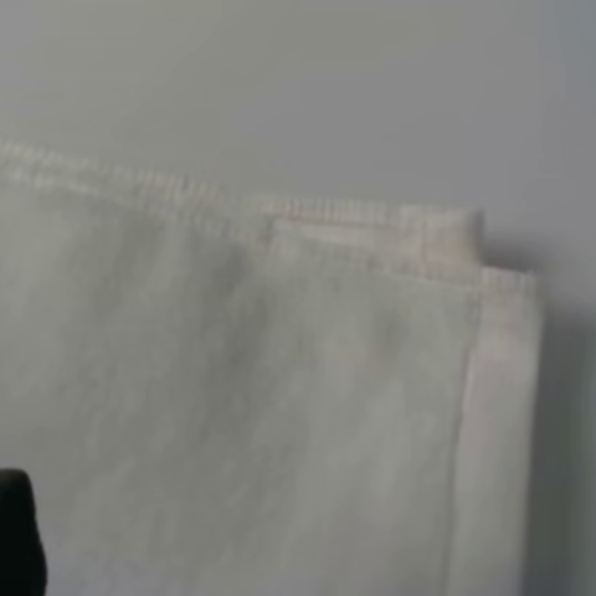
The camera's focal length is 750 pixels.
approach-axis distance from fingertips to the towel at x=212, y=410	0.089m.
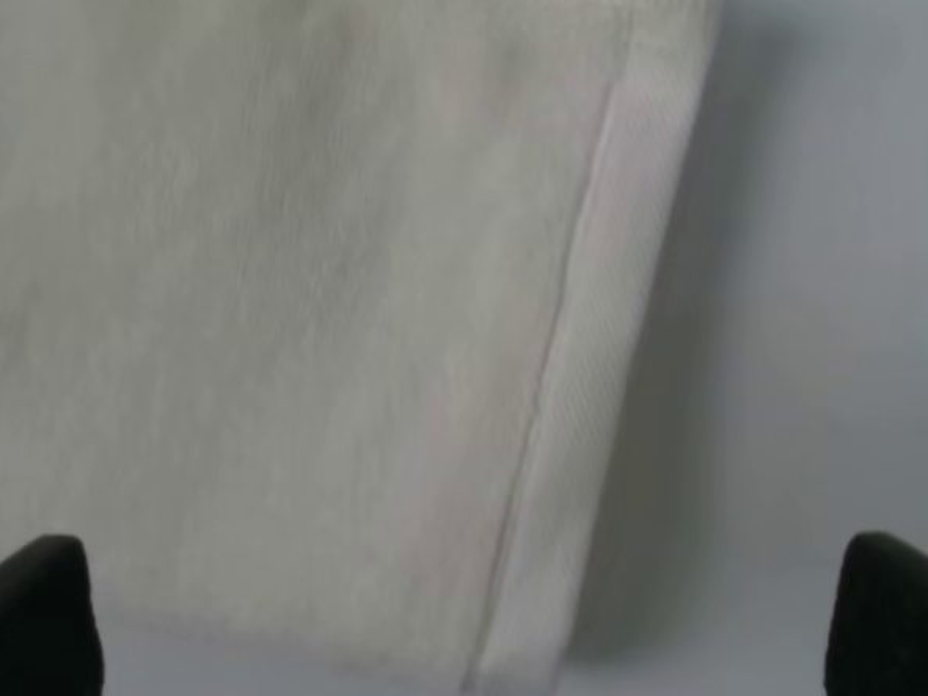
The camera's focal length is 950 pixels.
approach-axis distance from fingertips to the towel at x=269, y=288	0.114m.
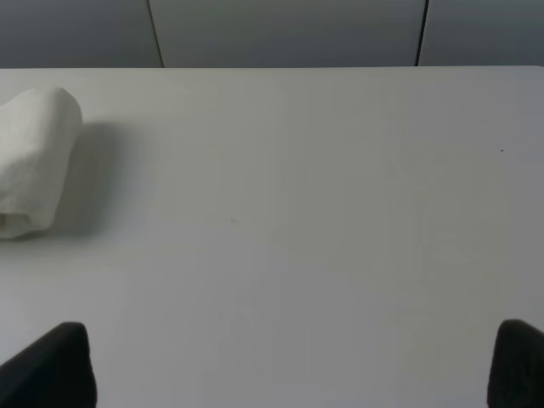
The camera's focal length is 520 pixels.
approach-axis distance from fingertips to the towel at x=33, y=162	0.353m.
